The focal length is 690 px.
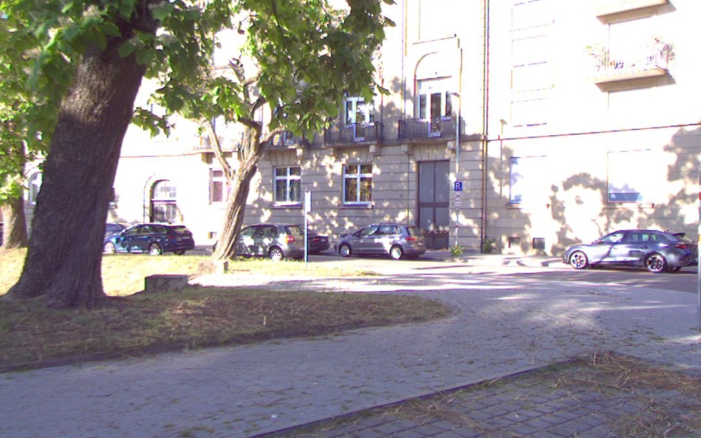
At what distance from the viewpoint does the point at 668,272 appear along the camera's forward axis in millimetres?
20628

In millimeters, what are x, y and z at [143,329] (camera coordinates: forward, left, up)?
(7226, 2203, -1129)

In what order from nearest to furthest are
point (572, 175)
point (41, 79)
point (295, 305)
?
1. point (41, 79)
2. point (295, 305)
3. point (572, 175)

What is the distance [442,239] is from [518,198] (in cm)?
439

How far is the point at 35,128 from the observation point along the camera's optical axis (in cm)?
908

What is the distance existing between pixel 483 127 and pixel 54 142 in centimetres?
2749

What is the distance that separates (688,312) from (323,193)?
28.3 meters

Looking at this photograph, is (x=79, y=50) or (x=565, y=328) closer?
(x=79, y=50)

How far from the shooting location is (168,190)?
4331 centimetres

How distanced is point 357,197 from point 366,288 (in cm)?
2479

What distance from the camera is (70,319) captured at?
7272mm

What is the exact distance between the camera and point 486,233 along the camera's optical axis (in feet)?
109

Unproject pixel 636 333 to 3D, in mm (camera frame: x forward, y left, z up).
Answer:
(8736, -3560, -1377)

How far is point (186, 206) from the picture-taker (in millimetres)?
42203

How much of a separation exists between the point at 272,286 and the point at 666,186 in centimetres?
2192

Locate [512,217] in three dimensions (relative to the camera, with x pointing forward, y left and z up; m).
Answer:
(32.65, -7.58, 0.03)

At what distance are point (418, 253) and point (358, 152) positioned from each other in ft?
26.3

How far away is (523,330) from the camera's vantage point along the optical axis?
879 centimetres

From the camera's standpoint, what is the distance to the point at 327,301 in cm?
991

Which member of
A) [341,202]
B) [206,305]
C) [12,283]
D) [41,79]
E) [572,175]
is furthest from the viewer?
[341,202]

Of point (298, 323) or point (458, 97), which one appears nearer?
point (298, 323)

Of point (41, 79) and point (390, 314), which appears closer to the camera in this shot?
point (41, 79)

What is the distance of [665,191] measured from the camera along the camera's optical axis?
2845 cm
